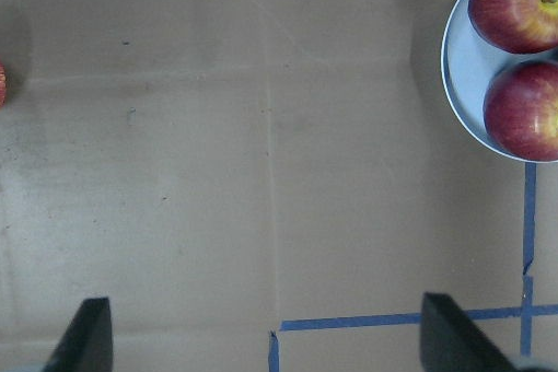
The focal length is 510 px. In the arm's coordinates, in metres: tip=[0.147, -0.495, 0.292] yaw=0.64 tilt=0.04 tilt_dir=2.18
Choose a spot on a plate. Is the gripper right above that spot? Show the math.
Plate: pixel (472, 61)
Spot straight below the gripper: (241, 170)
Gap right in the picture: about 0.196 m
Gap up in the picture: about 0.089 m
Picture right, in the arm's axes = (cos(yaw), sin(yaw)) = (cos(0.64), sin(0.64)) = (0.802, 0.597)
Picture up, in the arm's axes = (-sin(yaw), cos(yaw)) = (-0.597, 0.802)
Move = gap right * picture right + gap up * picture up = 0.196 * (0.802, 0.597) + 0.089 * (-0.597, 0.802) = (0.104, 0.188) m
Target = tip + move = (0.147, -0.495) + (0.104, 0.188) = (0.251, -0.307) m
Length of the move = sqrt(0.104^2 + 0.188^2) = 0.215 m
Lined up (within 0.02 m)? 0.215 >= 0.02, so no
